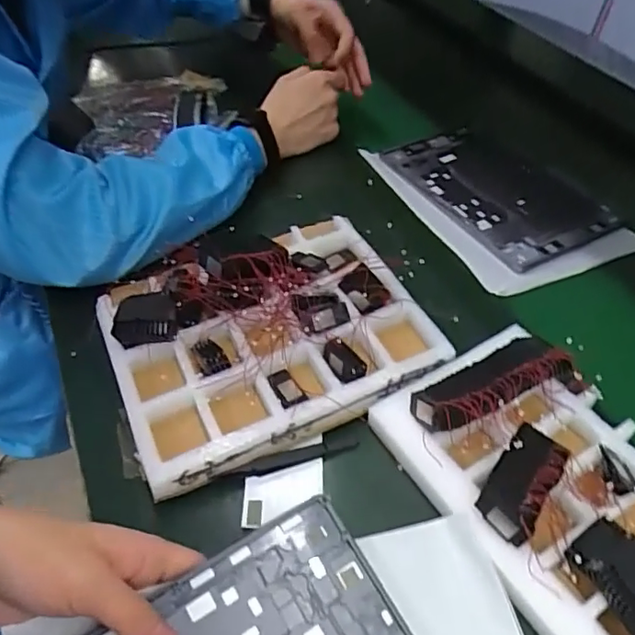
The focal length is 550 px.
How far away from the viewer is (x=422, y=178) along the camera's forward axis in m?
0.66

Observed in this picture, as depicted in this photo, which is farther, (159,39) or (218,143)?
(159,39)

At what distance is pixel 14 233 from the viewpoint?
1.528 feet

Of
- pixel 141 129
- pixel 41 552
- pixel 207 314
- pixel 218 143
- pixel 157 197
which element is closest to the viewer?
pixel 41 552

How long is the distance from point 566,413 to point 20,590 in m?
0.36

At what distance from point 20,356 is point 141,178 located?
0.873 feet

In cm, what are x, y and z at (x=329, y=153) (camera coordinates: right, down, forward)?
(1.5, -20.1, 68.9)

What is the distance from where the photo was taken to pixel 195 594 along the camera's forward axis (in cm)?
31.8

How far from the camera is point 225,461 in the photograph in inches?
15.33

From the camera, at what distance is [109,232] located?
19.49 inches

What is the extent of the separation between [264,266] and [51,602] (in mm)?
294

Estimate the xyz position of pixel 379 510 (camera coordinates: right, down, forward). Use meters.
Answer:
(0.048, 0.148, 0.411)

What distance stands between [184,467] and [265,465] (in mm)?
60

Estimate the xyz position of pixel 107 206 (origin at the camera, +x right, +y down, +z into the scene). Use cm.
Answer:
(-18.4, -9.7, 49.1)

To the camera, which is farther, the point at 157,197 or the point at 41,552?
the point at 157,197

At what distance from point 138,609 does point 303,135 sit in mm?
542

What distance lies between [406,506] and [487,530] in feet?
0.26

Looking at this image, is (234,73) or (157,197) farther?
(234,73)

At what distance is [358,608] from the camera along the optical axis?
32.0 cm

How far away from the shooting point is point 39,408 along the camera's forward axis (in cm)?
66.7

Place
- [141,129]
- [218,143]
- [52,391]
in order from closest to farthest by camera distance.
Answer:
[218,143]
[52,391]
[141,129]

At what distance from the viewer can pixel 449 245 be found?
0.57 metres

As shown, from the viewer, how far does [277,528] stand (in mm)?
341
